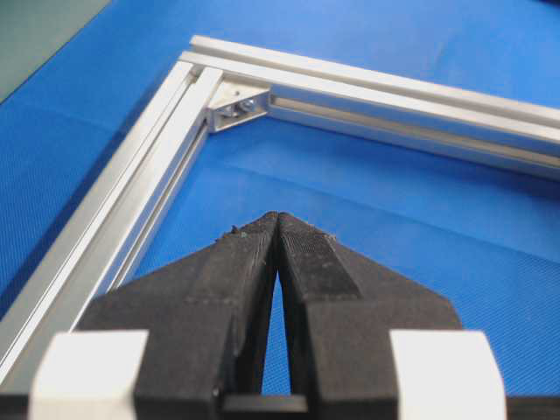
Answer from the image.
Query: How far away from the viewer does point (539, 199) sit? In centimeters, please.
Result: Close to 32.1 centimeters.
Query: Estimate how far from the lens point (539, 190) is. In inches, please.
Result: Approximately 12.8 inches.
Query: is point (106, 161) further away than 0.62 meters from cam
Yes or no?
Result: no
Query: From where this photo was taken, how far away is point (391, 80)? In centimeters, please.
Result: Roughly 34.5 centimeters from the viewpoint.
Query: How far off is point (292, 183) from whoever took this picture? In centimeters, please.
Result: It's roughly 32.1 centimeters from the lens.
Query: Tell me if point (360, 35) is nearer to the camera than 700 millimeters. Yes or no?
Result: yes
